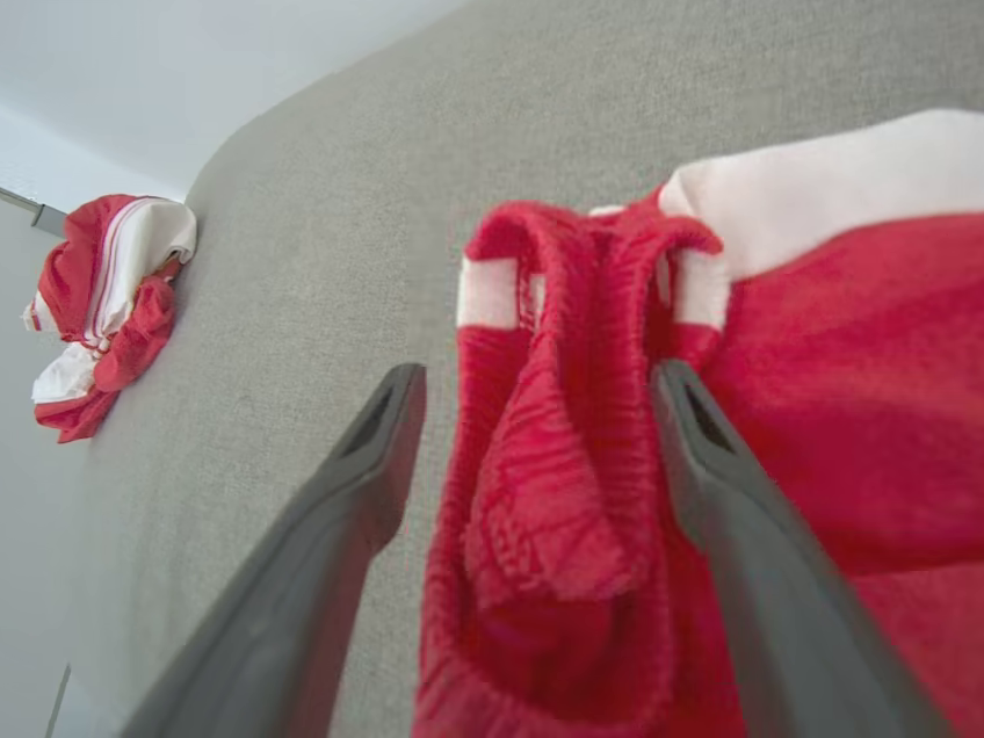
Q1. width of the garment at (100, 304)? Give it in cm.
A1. 9.7

